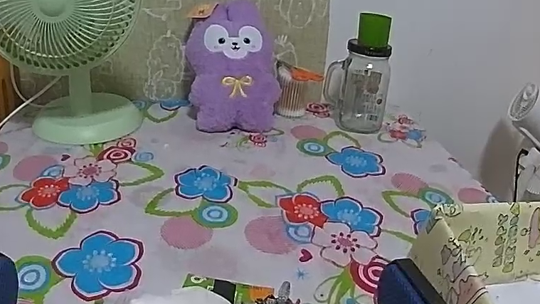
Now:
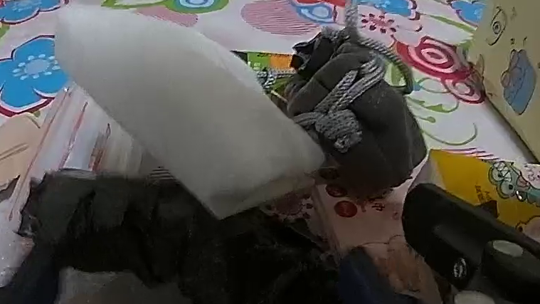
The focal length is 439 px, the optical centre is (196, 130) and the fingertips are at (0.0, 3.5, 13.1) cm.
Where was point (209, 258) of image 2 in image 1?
out of view
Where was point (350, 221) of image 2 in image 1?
out of view
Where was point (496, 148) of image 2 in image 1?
out of view
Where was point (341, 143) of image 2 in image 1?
out of view
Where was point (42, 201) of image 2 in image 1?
out of view
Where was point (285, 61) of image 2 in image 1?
[257, 294]
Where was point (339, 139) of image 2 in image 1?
out of view
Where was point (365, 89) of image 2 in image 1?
out of view
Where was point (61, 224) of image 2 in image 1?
out of view
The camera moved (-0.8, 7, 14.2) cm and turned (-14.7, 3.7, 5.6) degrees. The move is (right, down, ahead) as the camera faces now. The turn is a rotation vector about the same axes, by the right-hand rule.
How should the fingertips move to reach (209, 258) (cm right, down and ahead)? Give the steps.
Same point in image 1: out of view, so can't triangulate
Depth ≈ 11.6 cm
Right of the camera = (x - centre x) * depth / focal length = (209 - 196) * 11.6 / 439 = 0.3 cm
Down from the camera = (y - centre y) * depth / focal length = (258 - 130) * 11.6 / 439 = 3.4 cm
Offset = (right, down, depth) - fingertips = (0.3, 3.4, 11.6) - (0.0, 3.5, 13.1) = (0.3, -0.1, -1.5) cm
If I closed now, would that point be between the fingertips? yes
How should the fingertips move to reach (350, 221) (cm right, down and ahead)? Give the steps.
Same point in image 1: out of view, so can't triangulate
Depth ≈ 15.1 cm
Right of the camera ≈ 5.6 cm
Down from the camera ≈ 3.3 cm
Offset = (right, down, depth) - fingertips = (5.6, 3.3, 15.1) - (0.0, 3.5, 13.1) = (5.6, -0.2, 2.0) cm
If I closed now, would that point be between the fingertips? no
